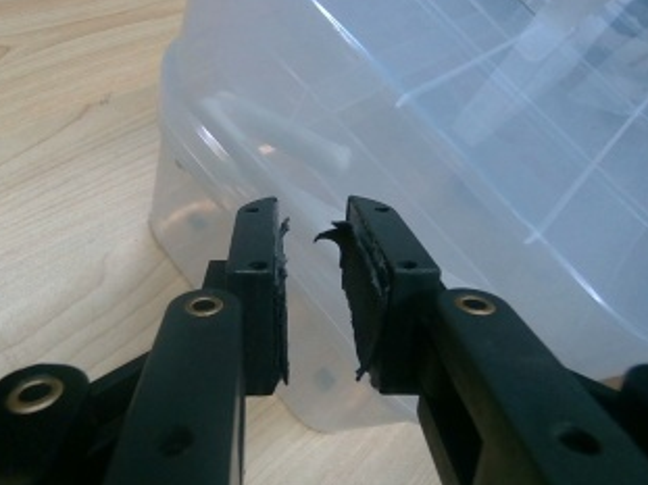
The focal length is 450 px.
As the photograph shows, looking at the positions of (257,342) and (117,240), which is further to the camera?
(117,240)

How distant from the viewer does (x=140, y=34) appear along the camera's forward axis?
32.2 cm

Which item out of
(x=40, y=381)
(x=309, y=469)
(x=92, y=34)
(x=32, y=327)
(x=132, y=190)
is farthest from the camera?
(x=92, y=34)

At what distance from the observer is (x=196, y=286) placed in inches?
9.76

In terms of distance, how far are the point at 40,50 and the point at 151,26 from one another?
8.3 centimetres

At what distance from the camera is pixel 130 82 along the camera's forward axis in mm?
299

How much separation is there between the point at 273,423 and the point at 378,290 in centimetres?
17.7

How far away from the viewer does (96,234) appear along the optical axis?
0.796 feet

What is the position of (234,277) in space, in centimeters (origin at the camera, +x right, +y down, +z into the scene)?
(-1.6, 0.6, 8.1)

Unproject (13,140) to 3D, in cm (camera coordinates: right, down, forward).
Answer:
(-18.2, -6.0, 24.6)

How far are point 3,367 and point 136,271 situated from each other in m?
0.08

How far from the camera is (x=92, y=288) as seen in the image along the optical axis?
0.752ft

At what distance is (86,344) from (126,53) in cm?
20.9

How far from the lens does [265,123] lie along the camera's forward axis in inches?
6.60

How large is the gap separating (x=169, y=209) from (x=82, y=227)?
0.06 meters

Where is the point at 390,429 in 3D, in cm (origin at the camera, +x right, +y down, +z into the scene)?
(3.7, 10.8, 26.5)

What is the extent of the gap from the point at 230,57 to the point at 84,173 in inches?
5.67

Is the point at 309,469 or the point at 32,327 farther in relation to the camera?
the point at 309,469

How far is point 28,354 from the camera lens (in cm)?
20.3

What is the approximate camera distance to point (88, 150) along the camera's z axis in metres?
0.26

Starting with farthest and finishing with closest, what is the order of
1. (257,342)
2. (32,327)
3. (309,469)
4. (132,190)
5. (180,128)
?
1. (132,190)
2. (309,469)
3. (32,327)
4. (180,128)
5. (257,342)

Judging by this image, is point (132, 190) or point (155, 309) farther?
point (132, 190)

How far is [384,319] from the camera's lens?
0.09 meters
